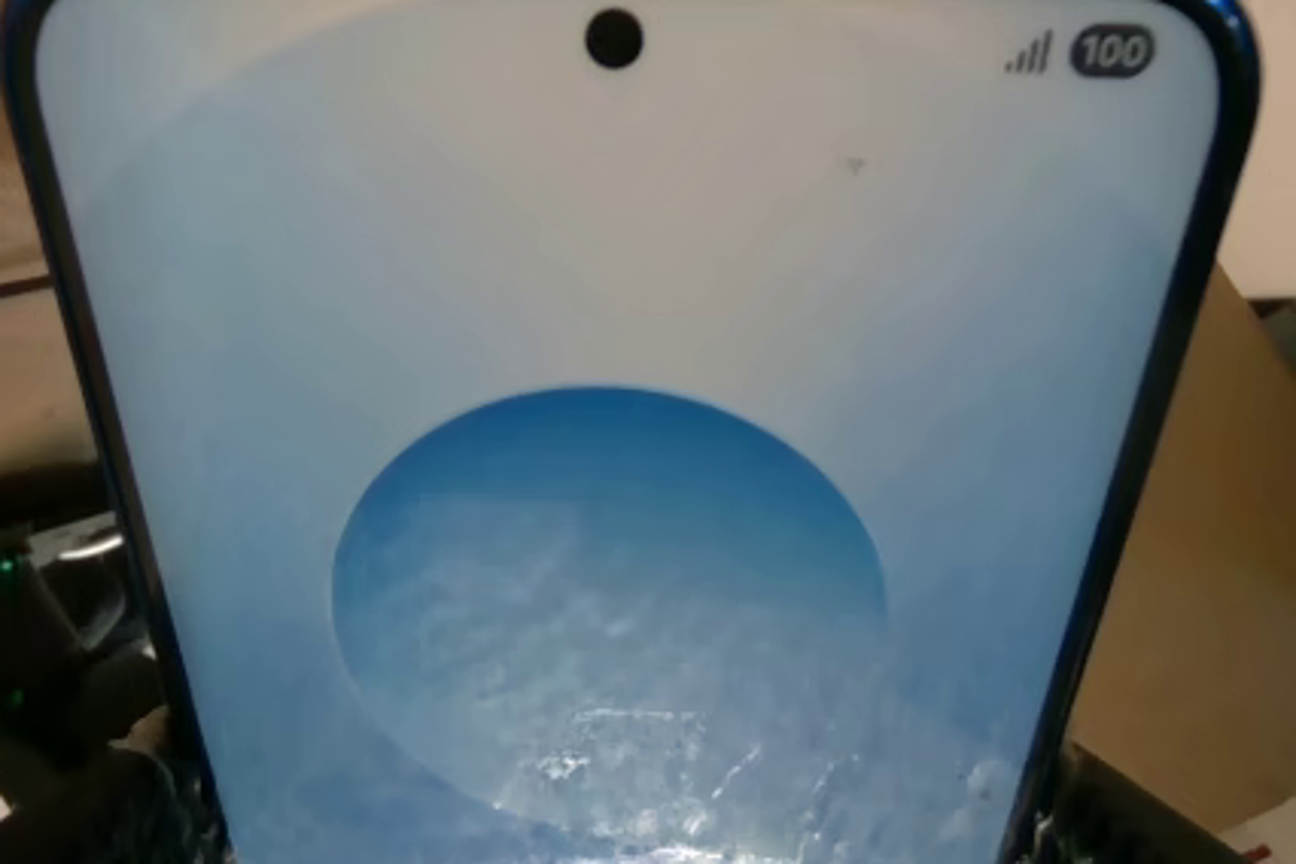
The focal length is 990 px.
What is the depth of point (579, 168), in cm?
6.6
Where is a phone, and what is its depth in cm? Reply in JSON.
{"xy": [631, 266], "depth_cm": 6.9}
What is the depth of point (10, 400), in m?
0.389
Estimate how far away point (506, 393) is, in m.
0.073
